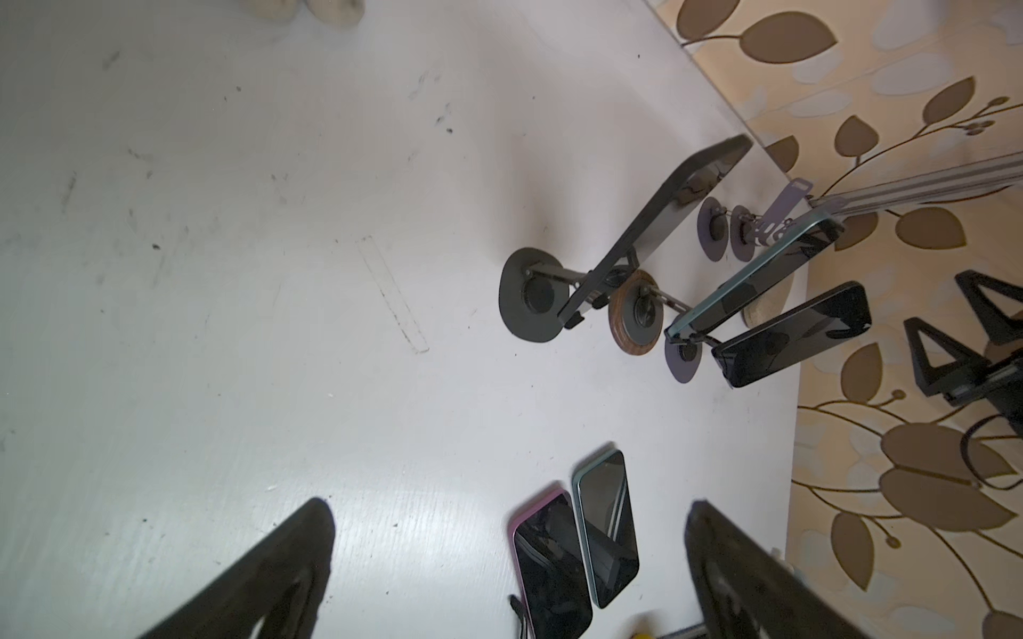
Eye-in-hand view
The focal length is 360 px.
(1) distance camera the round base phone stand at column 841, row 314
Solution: About 361 mm from the camera.
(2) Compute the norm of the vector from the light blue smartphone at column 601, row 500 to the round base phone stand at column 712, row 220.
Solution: Estimated: 389 mm.
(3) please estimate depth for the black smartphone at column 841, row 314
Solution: The camera is 362 mm from the black smartphone at column 841, row 314.
